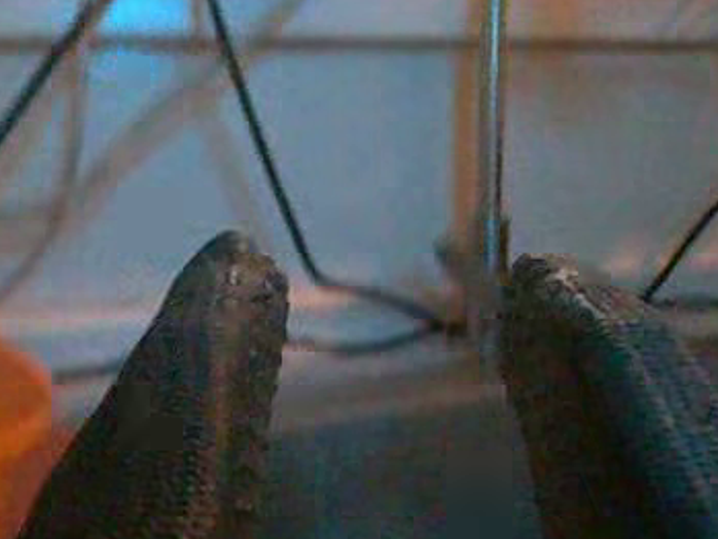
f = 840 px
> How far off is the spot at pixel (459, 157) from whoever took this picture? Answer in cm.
Looks like 57.8 centimetres.
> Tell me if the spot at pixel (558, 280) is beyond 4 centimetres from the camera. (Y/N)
Y
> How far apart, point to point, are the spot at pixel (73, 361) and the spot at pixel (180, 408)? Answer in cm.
Estimated: 47.3 centimetres.
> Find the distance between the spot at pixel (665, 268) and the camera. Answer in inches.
25.8 inches.
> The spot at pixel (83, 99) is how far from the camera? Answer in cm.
Depth: 50.0 centimetres.
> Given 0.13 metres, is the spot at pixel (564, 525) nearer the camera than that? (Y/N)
Y
